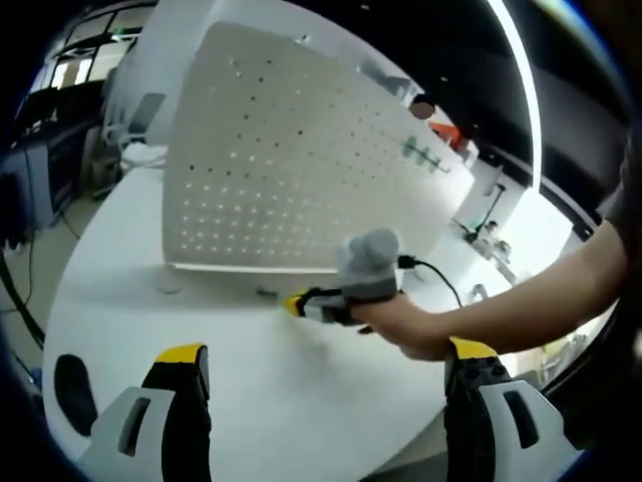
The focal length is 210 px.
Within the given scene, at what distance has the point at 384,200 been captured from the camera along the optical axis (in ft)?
1.34

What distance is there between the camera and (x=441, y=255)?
96.9 cm

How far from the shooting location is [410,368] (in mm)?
329

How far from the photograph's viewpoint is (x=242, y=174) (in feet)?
0.86

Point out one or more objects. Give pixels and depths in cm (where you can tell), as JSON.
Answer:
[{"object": "white pegboard mounting plate", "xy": [291, 161], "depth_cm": 28.0}, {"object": "tiny hook", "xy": [266, 292], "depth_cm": 35.5}, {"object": "white round table", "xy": [120, 301]}]

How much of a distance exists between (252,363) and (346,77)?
0.41 m

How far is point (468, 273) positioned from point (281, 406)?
1.12 meters

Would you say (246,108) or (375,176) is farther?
(375,176)

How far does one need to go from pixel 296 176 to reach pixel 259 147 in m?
0.07

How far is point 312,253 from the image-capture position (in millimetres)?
419

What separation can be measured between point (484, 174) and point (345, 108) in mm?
5587

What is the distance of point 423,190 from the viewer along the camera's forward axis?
0.44 meters

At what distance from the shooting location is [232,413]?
171 millimetres

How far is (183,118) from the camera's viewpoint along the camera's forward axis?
0.584 feet

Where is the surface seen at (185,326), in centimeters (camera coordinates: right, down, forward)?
(-19.1, 11.1, 23.3)

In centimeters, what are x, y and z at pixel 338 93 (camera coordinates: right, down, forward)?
(2.0, -20.7, 23.8)

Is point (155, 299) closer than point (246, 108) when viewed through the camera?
No

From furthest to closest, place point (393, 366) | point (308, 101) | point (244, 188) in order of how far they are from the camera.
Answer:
point (393, 366), point (244, 188), point (308, 101)
